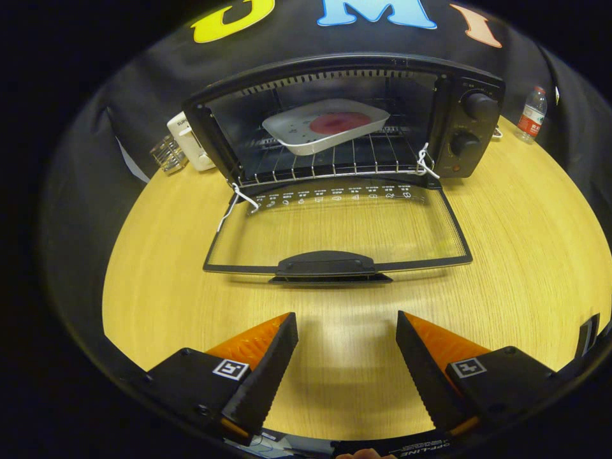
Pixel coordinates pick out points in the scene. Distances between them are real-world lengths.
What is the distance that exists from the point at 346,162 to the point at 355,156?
0.017 meters

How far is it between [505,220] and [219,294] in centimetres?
38.5

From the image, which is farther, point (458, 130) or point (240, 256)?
point (240, 256)

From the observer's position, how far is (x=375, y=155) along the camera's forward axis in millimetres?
224

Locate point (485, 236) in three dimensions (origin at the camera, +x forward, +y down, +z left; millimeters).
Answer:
(172, 9, -207)

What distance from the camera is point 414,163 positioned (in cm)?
19.3

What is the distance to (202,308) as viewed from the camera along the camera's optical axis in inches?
8.71

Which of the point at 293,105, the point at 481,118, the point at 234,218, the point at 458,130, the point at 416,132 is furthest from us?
the point at 293,105

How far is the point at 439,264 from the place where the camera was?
0.461ft

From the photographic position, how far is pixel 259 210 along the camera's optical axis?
277mm

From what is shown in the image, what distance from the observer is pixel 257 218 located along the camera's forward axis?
0.269 m

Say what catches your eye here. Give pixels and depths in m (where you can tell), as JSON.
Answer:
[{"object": "white appliance", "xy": [190, 142], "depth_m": 0.300}, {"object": "white tray", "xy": [325, 127], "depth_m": 0.251}, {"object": "plastic bottle", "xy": [531, 115]}]

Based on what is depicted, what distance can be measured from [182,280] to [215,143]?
0.717 ft

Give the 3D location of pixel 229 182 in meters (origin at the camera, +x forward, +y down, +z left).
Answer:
(0.246, -0.068, 0.102)

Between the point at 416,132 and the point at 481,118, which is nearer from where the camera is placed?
the point at 481,118

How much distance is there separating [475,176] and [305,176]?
266 millimetres

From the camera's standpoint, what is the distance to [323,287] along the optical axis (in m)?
0.202

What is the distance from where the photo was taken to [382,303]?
0.568 ft
